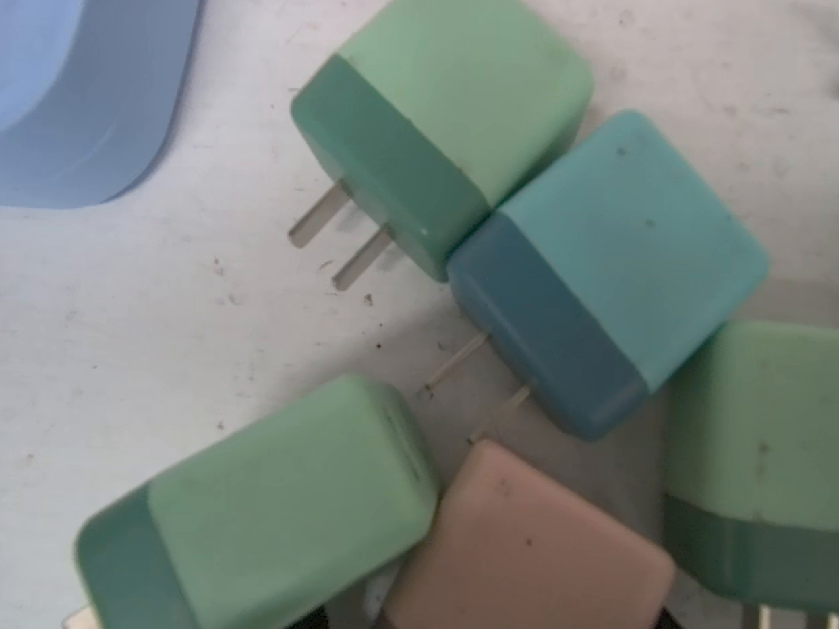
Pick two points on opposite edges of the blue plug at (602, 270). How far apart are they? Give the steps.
Physical size ≈ 4.0 cm
Opposite edges: (527, 184), (683, 363)
Size in pixels = √((683 - 527)² + (363 - 184)²) = 237 px
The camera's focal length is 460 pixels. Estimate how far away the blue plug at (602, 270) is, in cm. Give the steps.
Depth = focal length · physical size / size in pixels = 460 · 4.0 / 237 = 7.8 cm
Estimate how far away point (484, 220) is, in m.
0.08
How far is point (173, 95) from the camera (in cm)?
10.6
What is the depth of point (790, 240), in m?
0.10
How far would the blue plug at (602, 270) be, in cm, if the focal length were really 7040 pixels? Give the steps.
Depth = focal length · physical size / size in pixels = 7040 · 4.0 / 237 = 118.8 cm
